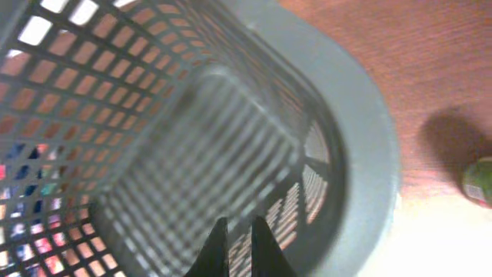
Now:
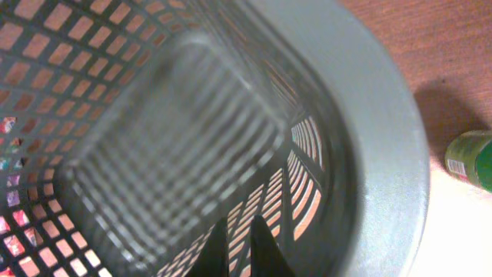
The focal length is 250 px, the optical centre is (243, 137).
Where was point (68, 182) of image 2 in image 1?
[101, 206]
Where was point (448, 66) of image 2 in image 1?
[459, 95]
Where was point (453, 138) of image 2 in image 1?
[469, 164]
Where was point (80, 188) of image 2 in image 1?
[111, 211]
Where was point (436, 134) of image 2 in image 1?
[452, 159]
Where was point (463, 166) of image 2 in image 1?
[481, 191]
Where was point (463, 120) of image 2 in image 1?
[479, 146]
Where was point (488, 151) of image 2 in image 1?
out of view
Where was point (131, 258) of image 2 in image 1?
out of view
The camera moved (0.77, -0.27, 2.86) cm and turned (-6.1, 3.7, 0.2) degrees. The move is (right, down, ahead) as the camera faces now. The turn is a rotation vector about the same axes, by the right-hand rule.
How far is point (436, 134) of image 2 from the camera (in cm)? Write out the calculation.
In image 1: (452, 159)
Lens distortion: small
Without the rotation = (452, 159) rotated by (6.1, -3.7, -0.2) degrees = (425, 131)
Disparity in x = 425 - 436 = -11 px
Pixels from centre = 425 - 243 = 182 px
Depth = (focal length · move right - pixels from centre · move ahead) / disparity = (250 · 0.77 - 182 · 2.86) / (-11) = (192.5 - 520.52) / (-11) = -328.02 / (-11) = 29.8 cm
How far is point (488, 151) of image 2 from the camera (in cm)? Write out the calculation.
In image 1: out of view, so can't triangulate
Depth by eye ≈ 23.5 cm
